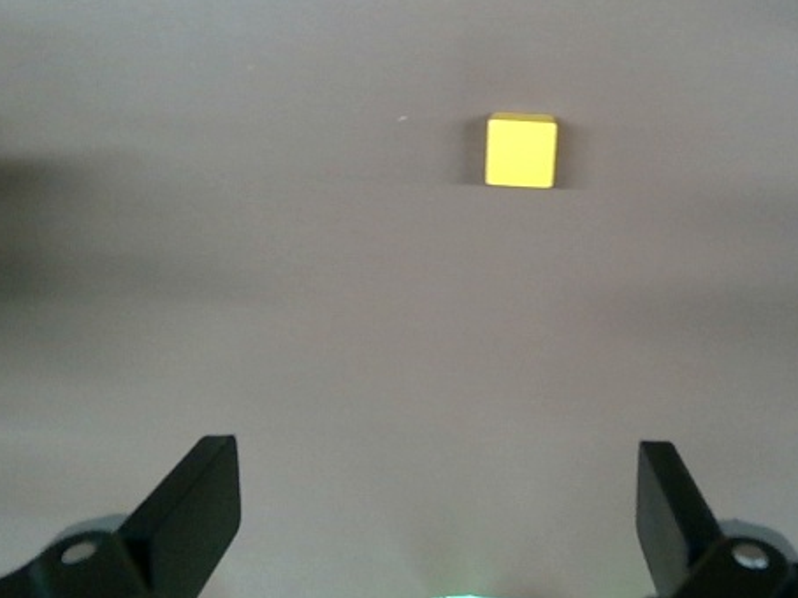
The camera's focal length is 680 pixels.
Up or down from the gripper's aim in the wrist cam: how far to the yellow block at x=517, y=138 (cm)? 7.3 cm up
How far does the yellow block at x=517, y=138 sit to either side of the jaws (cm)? 3.5 cm right
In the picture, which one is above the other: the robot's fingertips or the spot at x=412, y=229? the spot at x=412, y=229
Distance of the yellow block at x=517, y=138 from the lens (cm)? 51.2 cm
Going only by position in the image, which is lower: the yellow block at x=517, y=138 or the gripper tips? the gripper tips
